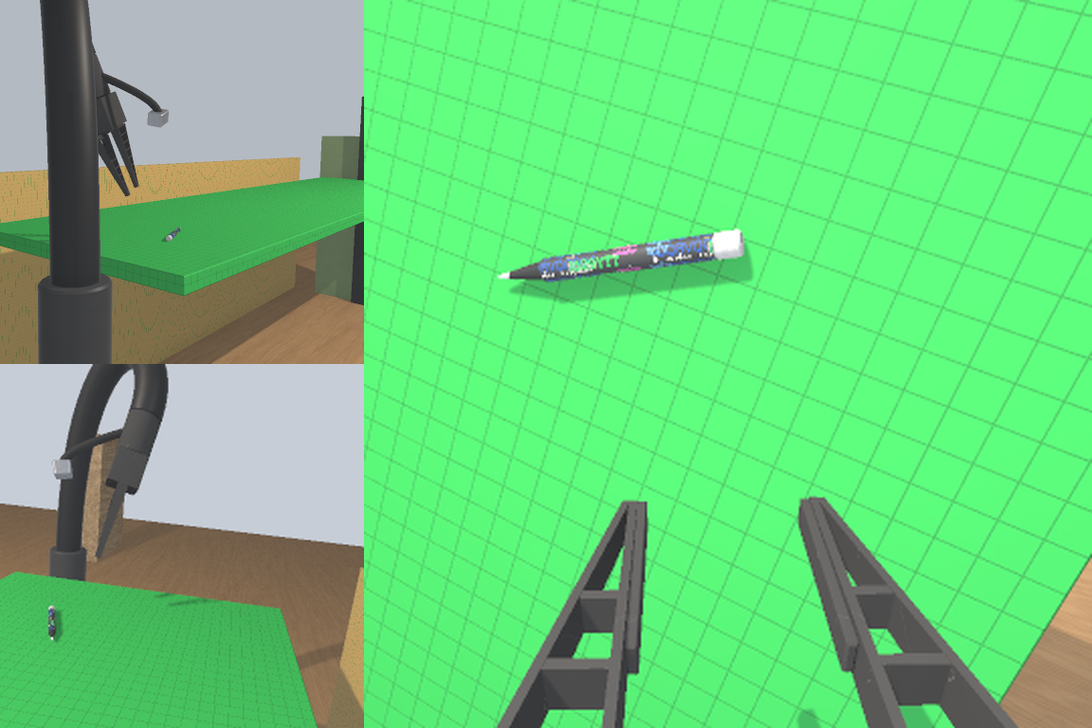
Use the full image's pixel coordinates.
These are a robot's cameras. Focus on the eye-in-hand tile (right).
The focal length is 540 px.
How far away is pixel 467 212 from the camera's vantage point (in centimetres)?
23.8

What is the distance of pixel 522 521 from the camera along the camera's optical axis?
10.21 inches

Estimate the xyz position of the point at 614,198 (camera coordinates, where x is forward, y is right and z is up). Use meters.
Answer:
(0.225, -0.049, 0.070)

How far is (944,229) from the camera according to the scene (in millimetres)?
204

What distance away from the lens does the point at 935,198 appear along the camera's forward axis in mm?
203

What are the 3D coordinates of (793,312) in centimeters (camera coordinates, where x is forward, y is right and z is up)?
(21.8, 2.5, 2.0)

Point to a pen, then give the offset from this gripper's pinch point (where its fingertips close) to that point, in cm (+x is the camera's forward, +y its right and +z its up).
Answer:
(634, 257), offset (8.0, -3.7, 8.0)

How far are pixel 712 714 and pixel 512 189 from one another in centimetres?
26.2

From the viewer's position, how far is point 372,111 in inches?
9.43

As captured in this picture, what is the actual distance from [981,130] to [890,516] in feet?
0.48

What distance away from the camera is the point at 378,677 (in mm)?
297

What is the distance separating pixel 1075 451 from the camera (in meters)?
0.21

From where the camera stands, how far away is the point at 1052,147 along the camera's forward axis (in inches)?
7.63
